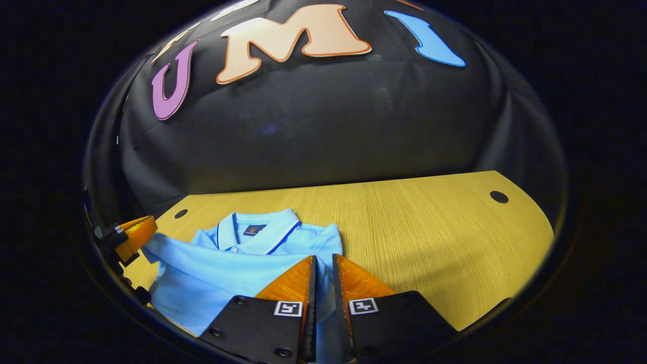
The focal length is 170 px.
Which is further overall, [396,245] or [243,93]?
[243,93]

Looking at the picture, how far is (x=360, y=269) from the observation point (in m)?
0.113

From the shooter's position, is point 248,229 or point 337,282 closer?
point 337,282

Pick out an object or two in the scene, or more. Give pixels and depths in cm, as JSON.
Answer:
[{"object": "shirt", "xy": [237, 263], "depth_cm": 15.9}, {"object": "table", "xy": [424, 222], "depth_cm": 21.4}, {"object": "collar", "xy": [258, 233], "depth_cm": 24.7}]

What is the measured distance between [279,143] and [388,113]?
24.7 centimetres

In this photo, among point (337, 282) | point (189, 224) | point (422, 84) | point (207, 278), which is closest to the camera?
point (337, 282)

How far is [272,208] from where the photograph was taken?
32.2cm

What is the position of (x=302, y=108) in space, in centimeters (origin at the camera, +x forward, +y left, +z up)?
(29.4, 4.5, 18.1)

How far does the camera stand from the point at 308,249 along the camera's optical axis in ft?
0.686

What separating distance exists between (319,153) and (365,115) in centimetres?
13.7

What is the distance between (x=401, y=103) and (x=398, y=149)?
11.9 cm

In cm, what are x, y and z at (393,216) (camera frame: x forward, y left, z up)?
(24.5, -11.3, -5.6)

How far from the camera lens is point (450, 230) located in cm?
18.1

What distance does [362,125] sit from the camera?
0.307 metres

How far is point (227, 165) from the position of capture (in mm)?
364

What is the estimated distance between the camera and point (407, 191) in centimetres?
30.8

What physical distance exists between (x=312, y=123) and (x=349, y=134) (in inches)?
3.24

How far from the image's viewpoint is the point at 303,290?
0.271 ft
